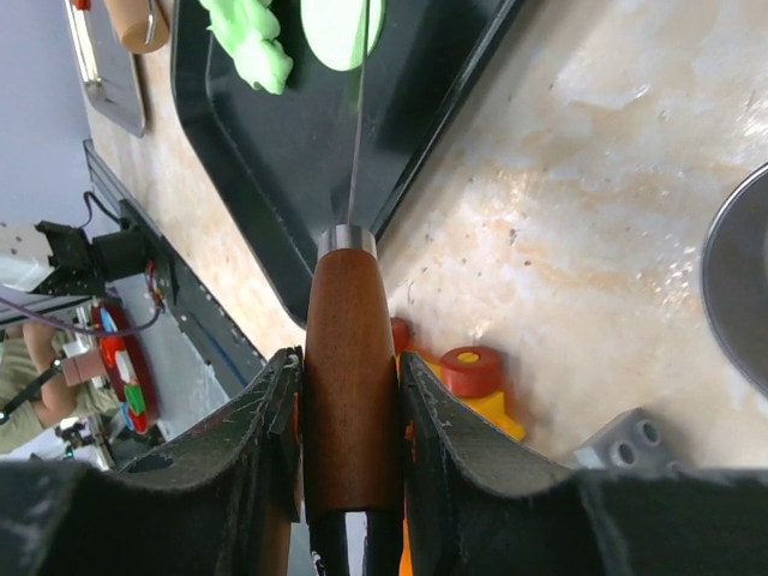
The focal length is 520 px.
<question>Compared with the round lime-green dumpling wrapper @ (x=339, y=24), does the brown wooden handle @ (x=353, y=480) have more room between it and the photo's bottom edge?</question>
<answer>no</answer>
<question>To get the round lime-green dumpling wrapper sharp after focusing on the brown wooden handle, would the focus have to move closer in?</question>
<answer>no</answer>
<question>If you index the photo as a matrix with rows counted from the top, does the round lime-green dumpling wrapper sit in an earlier row than the brown wooden handle?</question>
<answer>yes</answer>
<question>If the two objects were slid sideways until they lined up along the camera's line of sight, which would be blocked from view, the round lime-green dumpling wrapper or the brown wooden handle?</question>
<answer>the round lime-green dumpling wrapper</answer>
